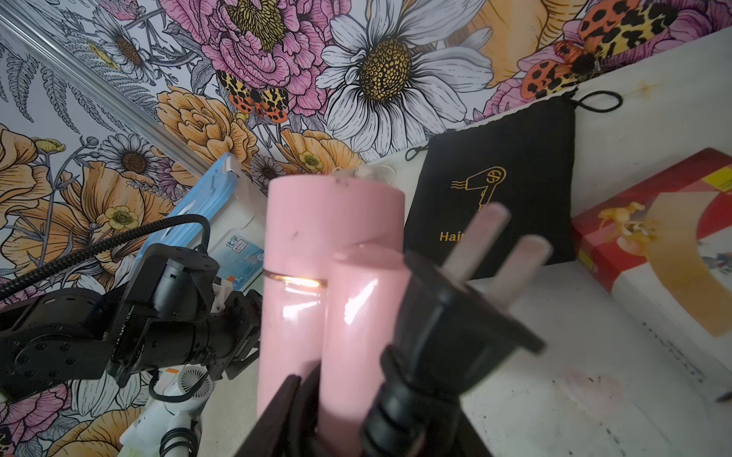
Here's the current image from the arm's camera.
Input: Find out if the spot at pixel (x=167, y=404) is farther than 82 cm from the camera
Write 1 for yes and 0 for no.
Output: 0
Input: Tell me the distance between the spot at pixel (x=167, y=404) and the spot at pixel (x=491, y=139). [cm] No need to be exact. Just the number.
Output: 64
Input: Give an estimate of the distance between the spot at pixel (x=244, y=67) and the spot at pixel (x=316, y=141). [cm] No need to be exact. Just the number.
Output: 19
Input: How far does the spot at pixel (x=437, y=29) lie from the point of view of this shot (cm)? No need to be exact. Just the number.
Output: 37
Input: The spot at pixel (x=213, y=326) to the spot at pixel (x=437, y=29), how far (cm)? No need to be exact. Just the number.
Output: 49
